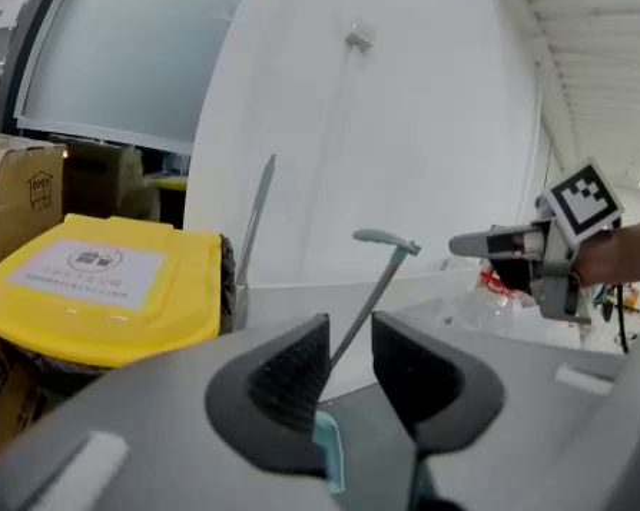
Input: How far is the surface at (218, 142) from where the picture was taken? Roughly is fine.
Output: 0.44 metres
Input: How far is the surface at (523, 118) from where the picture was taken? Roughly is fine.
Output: 0.94 metres
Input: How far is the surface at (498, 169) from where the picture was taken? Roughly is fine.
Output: 0.98 metres
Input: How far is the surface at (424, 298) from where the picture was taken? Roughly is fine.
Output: 0.67 metres
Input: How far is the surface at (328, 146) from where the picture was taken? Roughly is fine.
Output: 0.56 metres
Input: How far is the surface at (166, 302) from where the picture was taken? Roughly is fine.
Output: 0.24 metres
